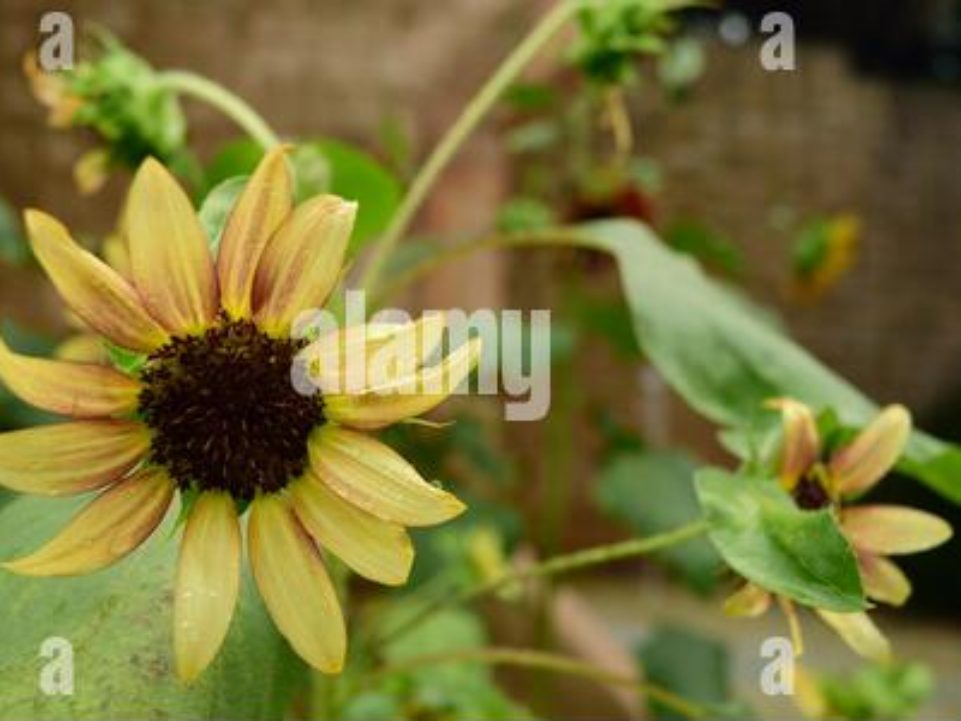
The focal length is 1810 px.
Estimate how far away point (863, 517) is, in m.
0.449
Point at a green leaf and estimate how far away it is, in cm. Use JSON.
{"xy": [97, 638], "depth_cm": 37.5}
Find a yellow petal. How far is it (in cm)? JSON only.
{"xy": [205, 582], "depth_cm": 36.6}
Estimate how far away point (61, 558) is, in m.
0.365
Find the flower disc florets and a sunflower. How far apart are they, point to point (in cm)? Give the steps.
Flower disc florets: pixel (229, 412), depth: about 39.4 cm
Sunflower: pixel (227, 414), depth: about 39.3 cm
Gap across the image: about 0.1 cm
Depth gap = 39.4 - 39.3 = 0.1 cm
Distance = sqrt(gap across the image^2 + depth gap^2) = sqrt(0.1^2 + 0.1^2) = 0.1 cm
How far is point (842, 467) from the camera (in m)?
0.448
